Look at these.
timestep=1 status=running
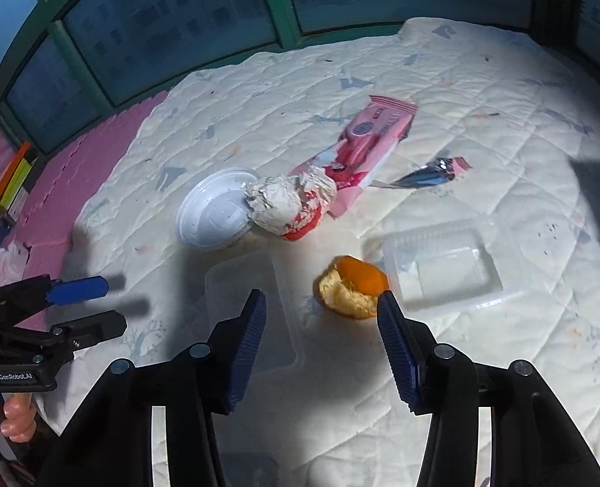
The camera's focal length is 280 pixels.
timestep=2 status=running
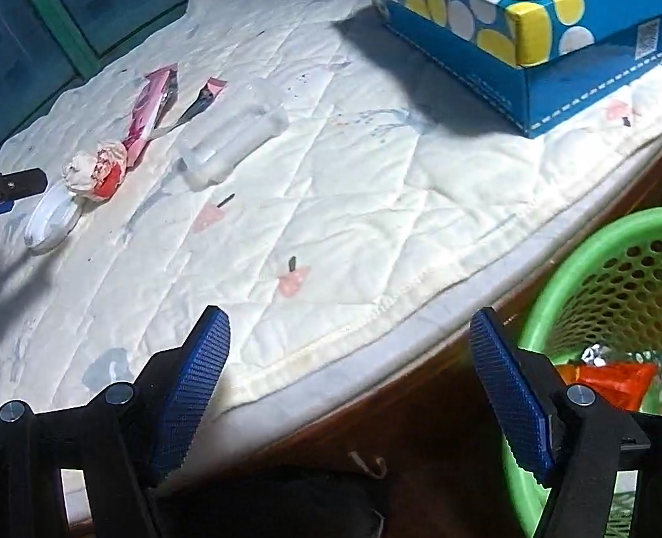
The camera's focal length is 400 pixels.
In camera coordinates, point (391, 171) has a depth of 23.6 cm.
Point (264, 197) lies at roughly 26.3 cm from the camera.
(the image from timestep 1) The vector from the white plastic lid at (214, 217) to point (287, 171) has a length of 8.5 cm.
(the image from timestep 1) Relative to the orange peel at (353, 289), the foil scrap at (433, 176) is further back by 4.8 cm.
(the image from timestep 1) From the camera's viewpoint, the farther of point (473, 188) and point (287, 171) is point (287, 171).
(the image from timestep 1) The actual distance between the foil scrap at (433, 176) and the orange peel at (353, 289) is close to 12.8 cm.
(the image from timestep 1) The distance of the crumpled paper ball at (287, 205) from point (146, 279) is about 17.1 cm.
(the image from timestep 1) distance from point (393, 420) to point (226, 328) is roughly 11.6 cm
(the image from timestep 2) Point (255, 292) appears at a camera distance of 22.4 cm.
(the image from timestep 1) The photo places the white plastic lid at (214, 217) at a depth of 26.4 cm.
